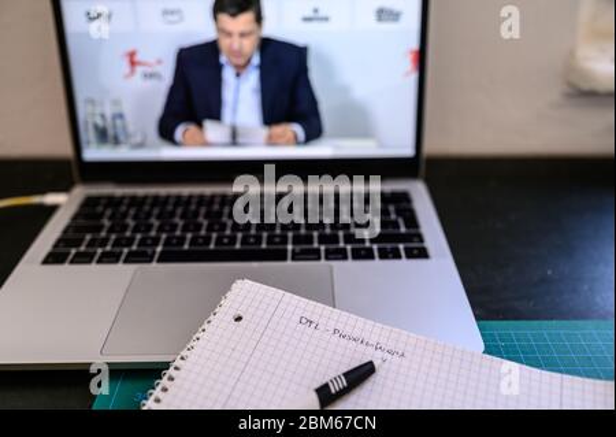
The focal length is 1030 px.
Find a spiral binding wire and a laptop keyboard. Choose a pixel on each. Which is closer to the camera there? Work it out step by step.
Spiral binding wire: pixel (177, 363), depth ≈ 55.8 cm
Laptop keyboard: pixel (221, 233), depth ≈ 72.7 cm
Comparison: 55.8 < 72.7
Closer to the camera: spiral binding wire
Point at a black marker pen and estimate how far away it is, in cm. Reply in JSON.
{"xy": [337, 386], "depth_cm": 54.8}
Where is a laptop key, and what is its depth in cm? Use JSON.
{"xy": [222, 256], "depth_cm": 69.9}
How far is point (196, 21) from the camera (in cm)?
74.4
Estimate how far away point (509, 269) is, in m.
0.704
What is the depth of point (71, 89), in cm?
76.7
